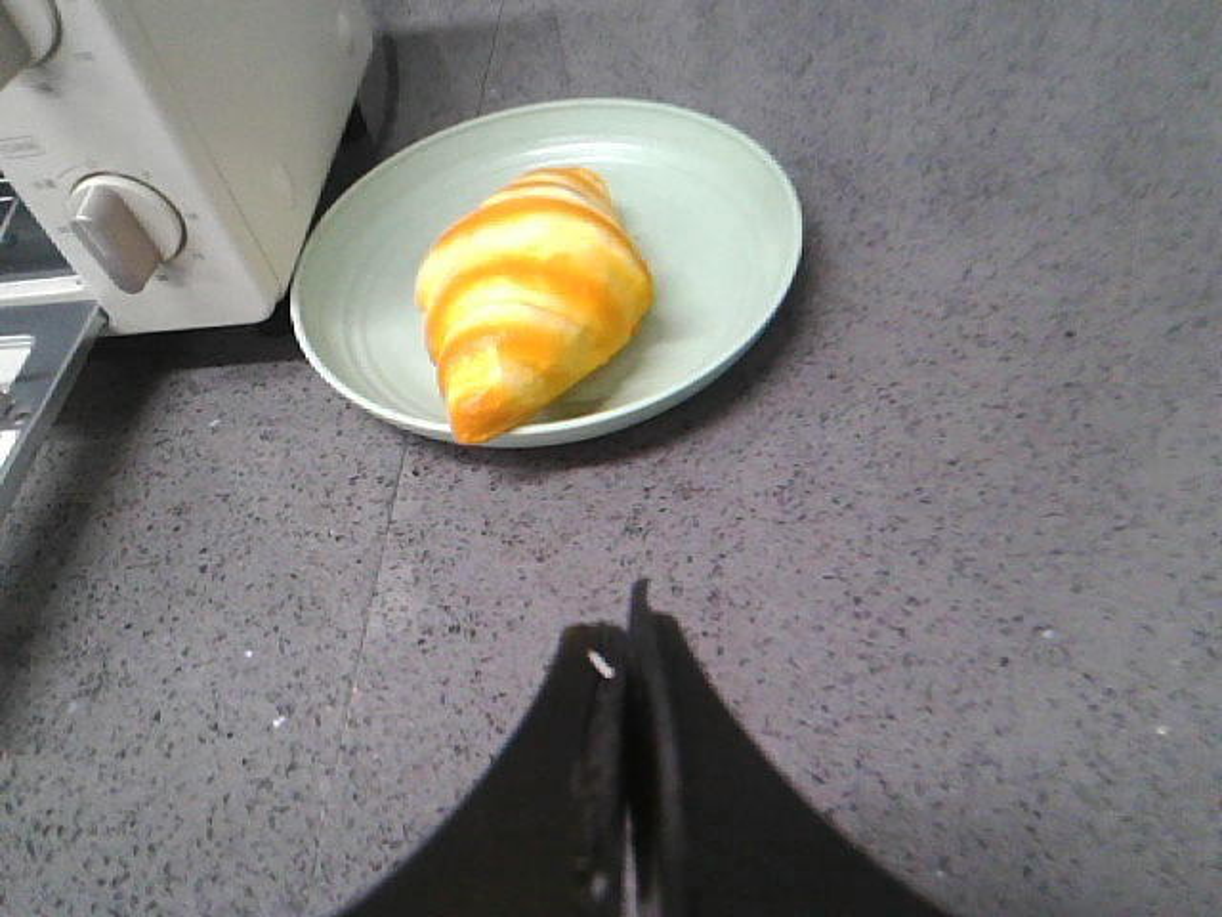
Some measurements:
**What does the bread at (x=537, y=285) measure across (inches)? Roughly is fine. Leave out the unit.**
3

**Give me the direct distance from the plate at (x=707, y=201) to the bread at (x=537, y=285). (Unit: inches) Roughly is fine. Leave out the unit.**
5

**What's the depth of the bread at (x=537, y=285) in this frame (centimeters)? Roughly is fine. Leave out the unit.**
30

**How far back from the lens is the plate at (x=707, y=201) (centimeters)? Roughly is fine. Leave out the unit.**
39

